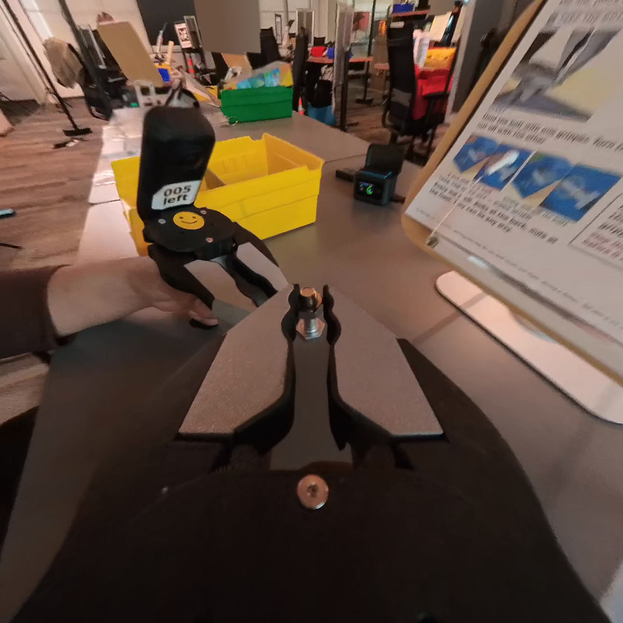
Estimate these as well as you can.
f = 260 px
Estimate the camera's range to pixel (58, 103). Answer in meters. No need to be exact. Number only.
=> 4.76
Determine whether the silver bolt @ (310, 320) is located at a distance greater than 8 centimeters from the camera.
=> Yes
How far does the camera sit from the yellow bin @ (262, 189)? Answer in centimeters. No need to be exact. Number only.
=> 38
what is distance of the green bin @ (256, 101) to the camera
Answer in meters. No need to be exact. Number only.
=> 1.02
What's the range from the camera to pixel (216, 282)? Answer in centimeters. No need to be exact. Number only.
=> 21
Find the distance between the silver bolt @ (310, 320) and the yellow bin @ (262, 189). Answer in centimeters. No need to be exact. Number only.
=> 29
